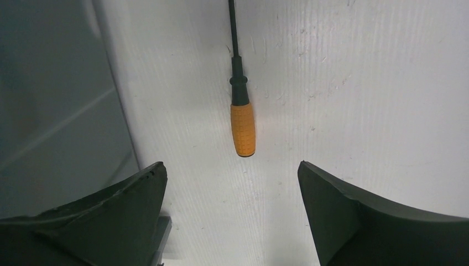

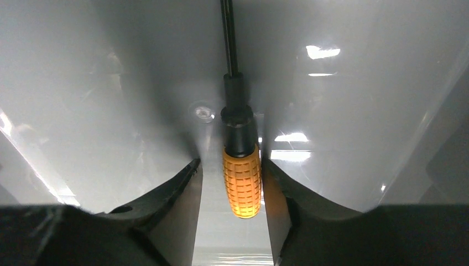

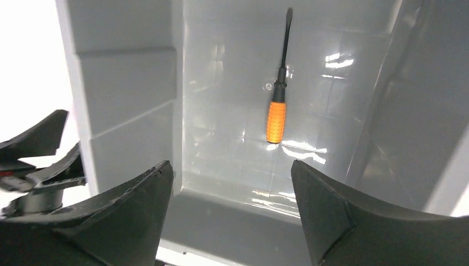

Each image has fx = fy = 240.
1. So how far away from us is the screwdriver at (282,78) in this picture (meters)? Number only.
0.298
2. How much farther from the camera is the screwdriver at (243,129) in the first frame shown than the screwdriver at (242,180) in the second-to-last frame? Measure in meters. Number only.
0.087
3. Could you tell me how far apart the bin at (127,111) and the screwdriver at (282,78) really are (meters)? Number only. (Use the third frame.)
0.184
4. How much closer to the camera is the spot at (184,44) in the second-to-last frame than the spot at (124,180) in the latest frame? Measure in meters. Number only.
0.158
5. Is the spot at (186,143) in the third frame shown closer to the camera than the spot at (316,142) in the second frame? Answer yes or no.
No.
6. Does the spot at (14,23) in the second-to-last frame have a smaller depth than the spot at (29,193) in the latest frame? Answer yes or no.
Yes.
